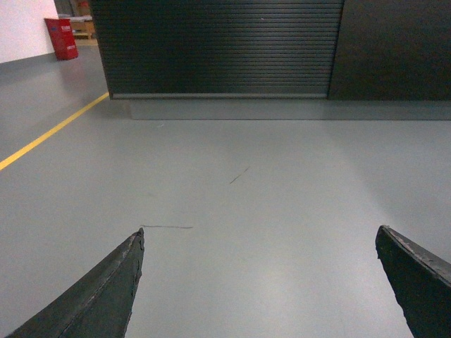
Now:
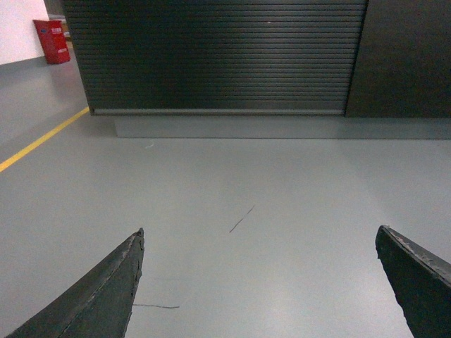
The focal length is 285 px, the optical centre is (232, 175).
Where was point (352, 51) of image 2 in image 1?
[332, 42]
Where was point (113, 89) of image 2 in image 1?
[130, 76]
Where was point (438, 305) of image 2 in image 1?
on the gripper
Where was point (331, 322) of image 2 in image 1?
[306, 237]
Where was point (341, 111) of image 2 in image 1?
[324, 95]
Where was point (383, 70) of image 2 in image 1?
[359, 58]
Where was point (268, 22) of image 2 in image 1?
[262, 18]
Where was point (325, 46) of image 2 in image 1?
[310, 39]
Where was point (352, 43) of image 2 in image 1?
[332, 36]
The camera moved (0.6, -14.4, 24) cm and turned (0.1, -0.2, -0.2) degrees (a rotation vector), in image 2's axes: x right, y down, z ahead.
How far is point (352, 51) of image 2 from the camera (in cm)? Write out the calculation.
Match in image 1: (332, 42)
Lens distortion: small
With the camera's turn undone = (332, 42) rotated by (-0.1, 0.2, 0.2) degrees = (334, 43)
Disparity in x = 334 − 352 = -18 px
Pixels from centre = 334 − 232 = 102 px
Depth = (focal length × move right − pixels from centre × move ahead) ÷ disparity = (285 × 0.6 − 102 × 24) ÷ (-18) = (171 − 2448) ÷ (-18) = -2277 ÷ (-18) = 126.5 cm
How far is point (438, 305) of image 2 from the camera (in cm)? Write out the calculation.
Match in image 1: it moves with the camera, so can't triangulate
Depth by eye ≈ 7.2 cm
